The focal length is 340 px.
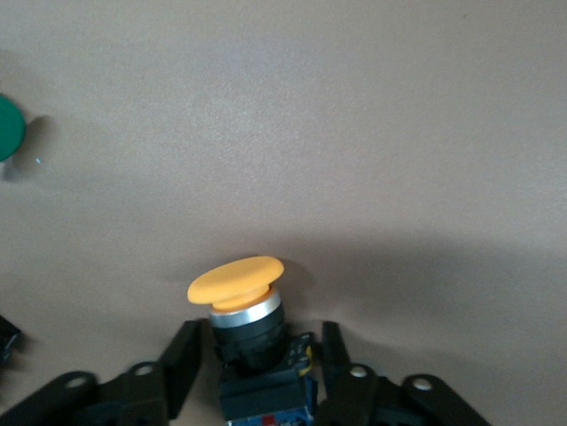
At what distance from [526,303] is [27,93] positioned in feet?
0.797

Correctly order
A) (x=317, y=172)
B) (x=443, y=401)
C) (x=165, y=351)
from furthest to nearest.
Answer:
(x=317, y=172), (x=165, y=351), (x=443, y=401)

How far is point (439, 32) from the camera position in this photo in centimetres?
14.1

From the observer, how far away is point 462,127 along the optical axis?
0.143 metres

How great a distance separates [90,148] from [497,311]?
0.196 meters

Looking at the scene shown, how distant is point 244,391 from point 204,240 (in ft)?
0.213

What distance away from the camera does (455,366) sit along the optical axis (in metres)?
0.149

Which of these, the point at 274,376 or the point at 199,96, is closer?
the point at 274,376

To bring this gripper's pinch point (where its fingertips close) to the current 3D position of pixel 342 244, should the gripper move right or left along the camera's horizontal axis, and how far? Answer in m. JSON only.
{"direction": "right", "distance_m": 0.036}

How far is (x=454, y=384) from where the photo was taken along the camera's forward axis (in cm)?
15.0

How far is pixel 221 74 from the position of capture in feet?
0.495

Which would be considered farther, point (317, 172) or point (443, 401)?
point (317, 172)

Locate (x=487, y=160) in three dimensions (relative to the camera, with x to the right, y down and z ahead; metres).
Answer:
(0.085, -0.023, 0.143)

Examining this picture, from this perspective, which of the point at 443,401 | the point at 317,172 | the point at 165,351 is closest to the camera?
the point at 443,401

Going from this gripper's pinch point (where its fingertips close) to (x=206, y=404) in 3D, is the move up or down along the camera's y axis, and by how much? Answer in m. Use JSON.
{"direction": "down", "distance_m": 0.030}

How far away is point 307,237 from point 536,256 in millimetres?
97

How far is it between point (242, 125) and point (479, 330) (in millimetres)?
136

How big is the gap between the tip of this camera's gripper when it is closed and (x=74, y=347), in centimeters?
9.2

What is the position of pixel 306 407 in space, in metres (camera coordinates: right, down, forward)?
(0.008, 0.074, 0.130)

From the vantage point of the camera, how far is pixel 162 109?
0.154 metres

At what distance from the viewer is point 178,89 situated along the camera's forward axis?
6.02 inches

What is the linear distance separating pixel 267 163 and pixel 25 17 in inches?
5.17

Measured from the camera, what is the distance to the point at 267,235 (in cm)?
15.3

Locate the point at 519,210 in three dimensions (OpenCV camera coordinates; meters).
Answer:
(0.098, -0.002, 0.143)

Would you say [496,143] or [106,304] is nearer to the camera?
[496,143]

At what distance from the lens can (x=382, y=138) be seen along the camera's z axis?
0.480 ft

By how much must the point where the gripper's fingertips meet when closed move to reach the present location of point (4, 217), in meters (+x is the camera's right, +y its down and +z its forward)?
(-0.125, -0.058, 0.000)
